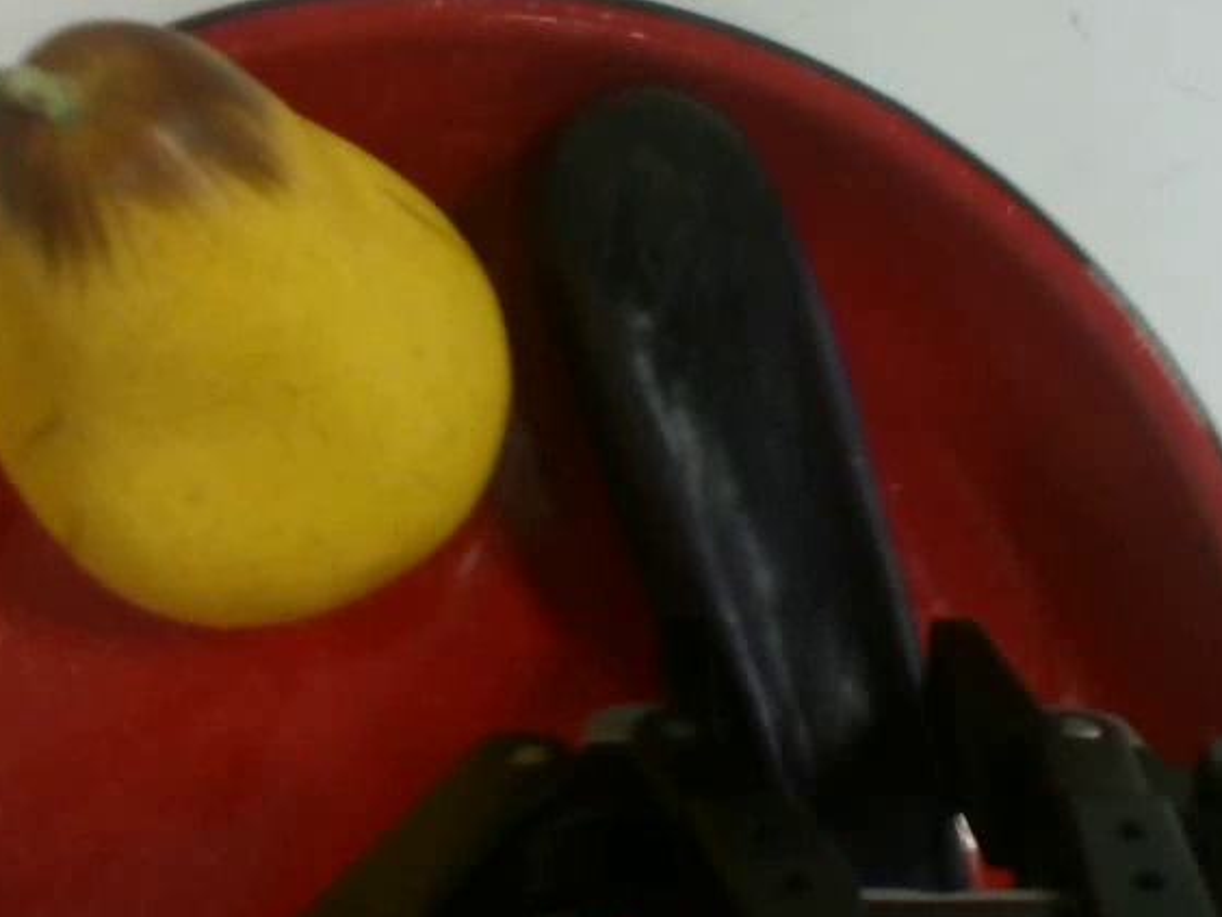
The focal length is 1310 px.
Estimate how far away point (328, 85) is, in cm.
21.3
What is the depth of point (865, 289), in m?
0.233
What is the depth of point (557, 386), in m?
0.225
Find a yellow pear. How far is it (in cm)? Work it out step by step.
Location: (235, 341)
Edge pixels: (39, 48), (378, 582)
Apparent size = √((378 − 39)² + (582 − 48)²) = 633 px
Actual size ≈ 8.2 cm
Depth = focal length × actual size ÷ apparent size = 1310 × 8.2 ÷ 633 = 17.0 cm
